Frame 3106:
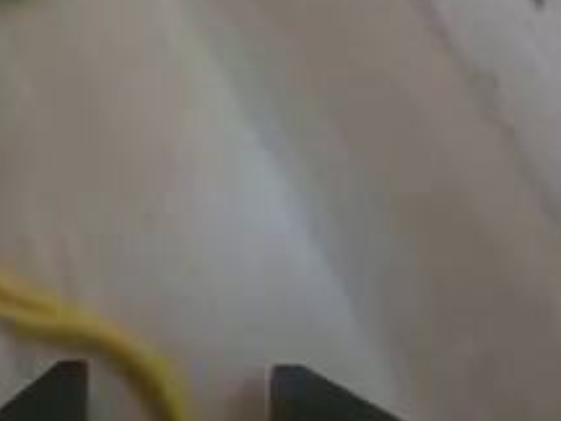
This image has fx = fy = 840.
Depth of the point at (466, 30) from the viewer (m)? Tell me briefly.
Close to 0.135 meters.
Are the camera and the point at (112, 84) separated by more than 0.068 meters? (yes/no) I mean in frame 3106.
yes
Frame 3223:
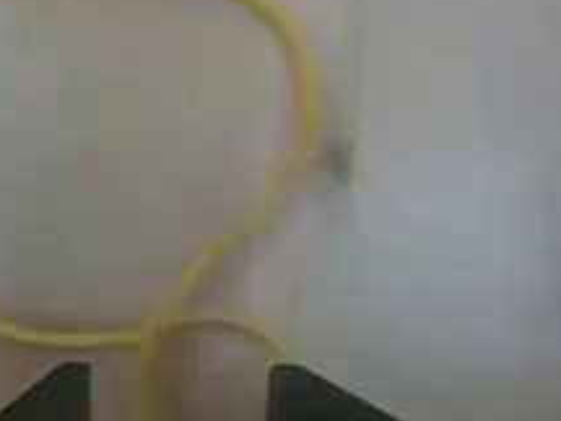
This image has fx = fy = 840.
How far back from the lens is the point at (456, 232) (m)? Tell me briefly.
Roughly 0.128 meters.
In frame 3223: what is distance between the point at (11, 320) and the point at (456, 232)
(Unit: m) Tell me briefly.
Looks like 0.065 meters.
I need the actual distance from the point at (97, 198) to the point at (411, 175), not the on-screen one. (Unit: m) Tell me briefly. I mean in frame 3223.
About 0.045 meters apart.
